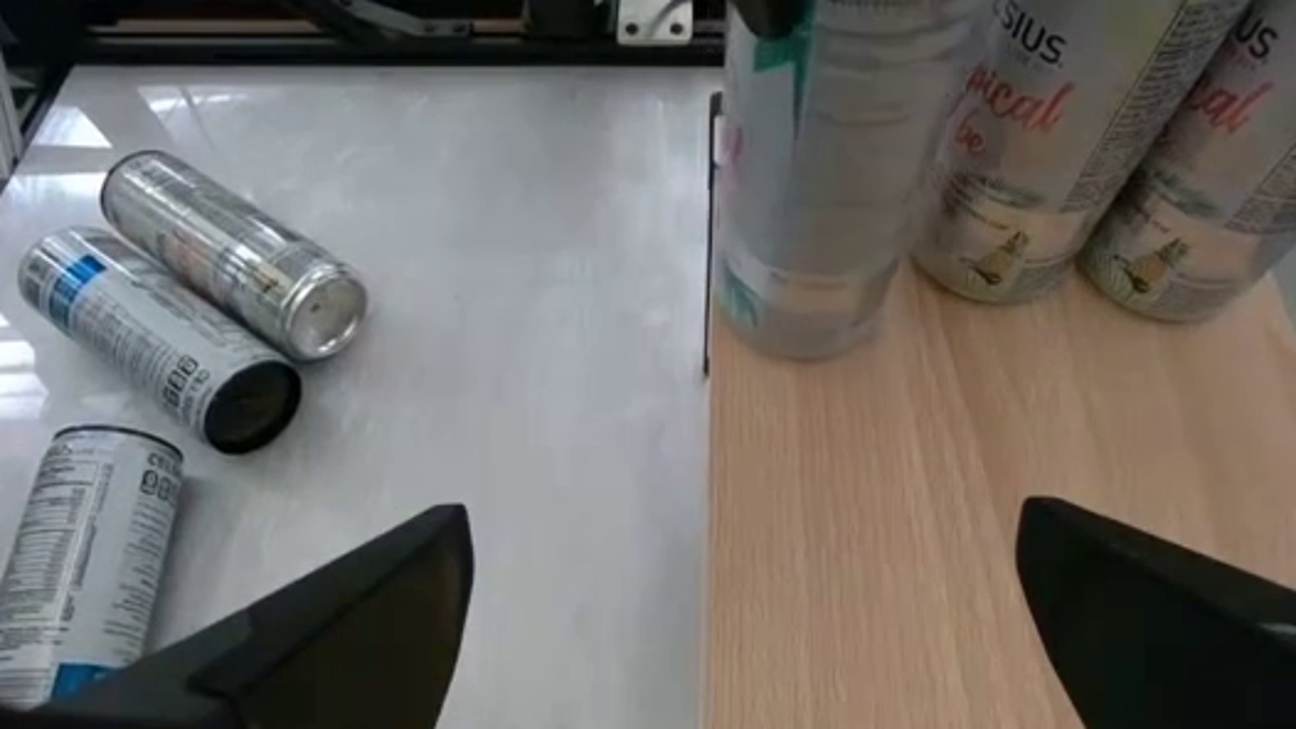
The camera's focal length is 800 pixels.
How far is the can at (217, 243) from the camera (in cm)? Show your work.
Actual size ≈ 16.4 cm
Endpoints: (111, 173), (353, 334)
Apparent size = sqrt((353 - 111)^2 + (334 - 173)^2) = 291 px
Depth = focal length * actual size / apparent size = 800 * 16.4 / 291 = 45.1 cm
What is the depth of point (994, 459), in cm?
24.8
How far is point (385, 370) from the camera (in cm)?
44.2
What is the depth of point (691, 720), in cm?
35.3
